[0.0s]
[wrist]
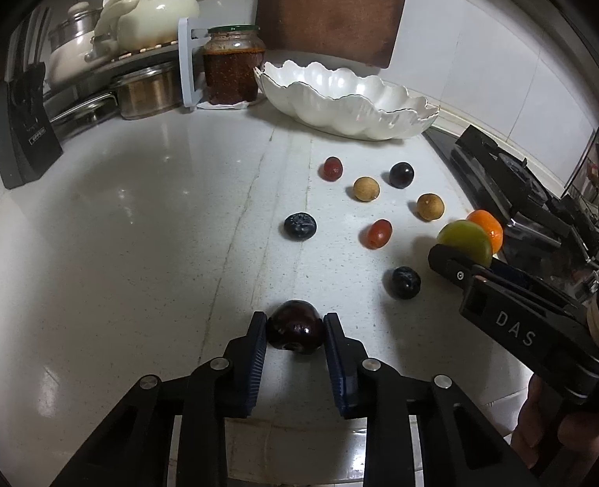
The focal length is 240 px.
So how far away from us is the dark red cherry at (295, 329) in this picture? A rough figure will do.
0.11 meters
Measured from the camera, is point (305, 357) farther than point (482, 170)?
No
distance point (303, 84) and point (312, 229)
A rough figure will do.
0.17 meters
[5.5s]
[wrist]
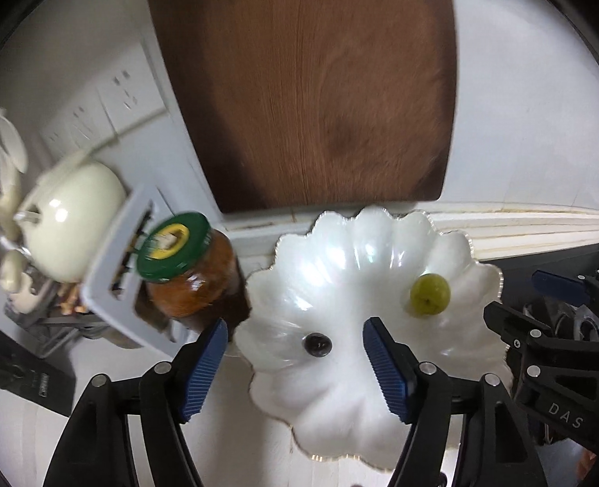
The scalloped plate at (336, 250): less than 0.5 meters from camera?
Yes
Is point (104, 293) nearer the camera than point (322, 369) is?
Yes
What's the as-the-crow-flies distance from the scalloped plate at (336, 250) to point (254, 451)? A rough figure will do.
0.26 meters
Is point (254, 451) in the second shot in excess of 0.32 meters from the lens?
No
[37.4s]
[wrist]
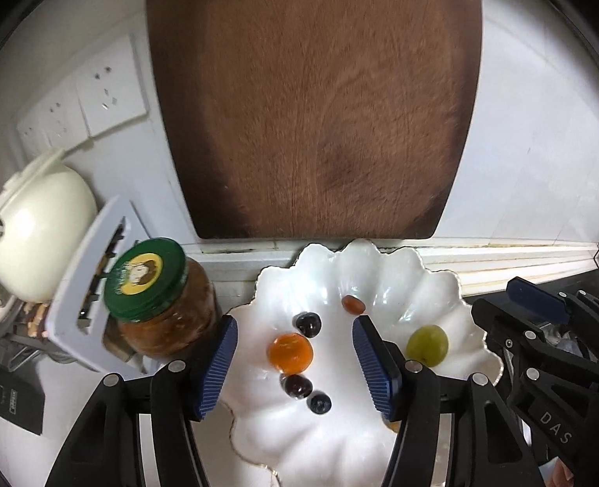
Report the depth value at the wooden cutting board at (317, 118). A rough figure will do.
0.17 meters
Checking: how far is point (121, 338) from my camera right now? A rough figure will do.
0.18 meters
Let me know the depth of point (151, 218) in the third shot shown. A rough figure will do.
0.27 meters
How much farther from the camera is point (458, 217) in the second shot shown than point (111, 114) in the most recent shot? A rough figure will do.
0.14 meters
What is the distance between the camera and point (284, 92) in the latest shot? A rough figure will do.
0.15 meters
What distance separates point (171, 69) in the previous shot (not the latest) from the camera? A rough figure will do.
0.16 meters
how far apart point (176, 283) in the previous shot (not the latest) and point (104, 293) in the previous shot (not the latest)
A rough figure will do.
0.07 meters
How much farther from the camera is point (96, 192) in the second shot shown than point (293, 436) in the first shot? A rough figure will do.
0.10 meters
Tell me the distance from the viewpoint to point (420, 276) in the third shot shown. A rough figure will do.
0.27 meters
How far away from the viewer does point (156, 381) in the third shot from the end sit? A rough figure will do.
0.06 meters
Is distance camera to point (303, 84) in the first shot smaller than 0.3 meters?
Yes
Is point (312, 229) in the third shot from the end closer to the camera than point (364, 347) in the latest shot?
No
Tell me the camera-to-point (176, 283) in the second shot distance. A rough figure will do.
0.19 meters
